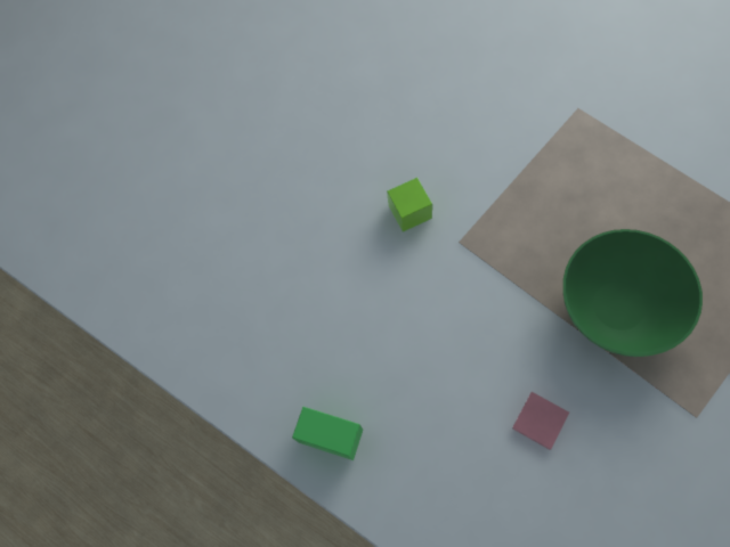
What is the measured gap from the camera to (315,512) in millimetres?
1448

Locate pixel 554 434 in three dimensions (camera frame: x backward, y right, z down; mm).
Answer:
(-747, 209, 177)

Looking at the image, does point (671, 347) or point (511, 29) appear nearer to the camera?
point (671, 347)

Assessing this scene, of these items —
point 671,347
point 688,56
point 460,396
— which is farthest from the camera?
point 688,56

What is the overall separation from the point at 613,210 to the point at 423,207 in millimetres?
238

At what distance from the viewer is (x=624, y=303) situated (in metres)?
0.796

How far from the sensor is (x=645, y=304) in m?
0.794

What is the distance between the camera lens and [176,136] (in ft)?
3.093

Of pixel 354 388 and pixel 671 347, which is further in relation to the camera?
pixel 354 388

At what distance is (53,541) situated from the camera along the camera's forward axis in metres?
1.473

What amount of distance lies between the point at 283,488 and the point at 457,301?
833mm

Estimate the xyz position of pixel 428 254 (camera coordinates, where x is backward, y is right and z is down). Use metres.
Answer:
(-0.846, 0.079, -0.023)

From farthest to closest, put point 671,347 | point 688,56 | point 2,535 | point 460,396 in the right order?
point 2,535 > point 688,56 > point 460,396 > point 671,347

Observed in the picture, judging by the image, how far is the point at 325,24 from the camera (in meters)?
0.990

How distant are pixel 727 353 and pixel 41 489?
141.1cm

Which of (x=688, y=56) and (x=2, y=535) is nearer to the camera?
(x=688, y=56)

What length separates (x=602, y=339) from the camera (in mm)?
773

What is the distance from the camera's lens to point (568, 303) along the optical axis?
0.770 m

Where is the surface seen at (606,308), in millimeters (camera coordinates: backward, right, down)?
(-796, 283, 41)

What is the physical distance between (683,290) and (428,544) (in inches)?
15.73

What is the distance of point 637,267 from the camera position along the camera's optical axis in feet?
2.626

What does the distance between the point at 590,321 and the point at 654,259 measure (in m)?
0.103

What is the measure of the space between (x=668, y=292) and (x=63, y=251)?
756 millimetres
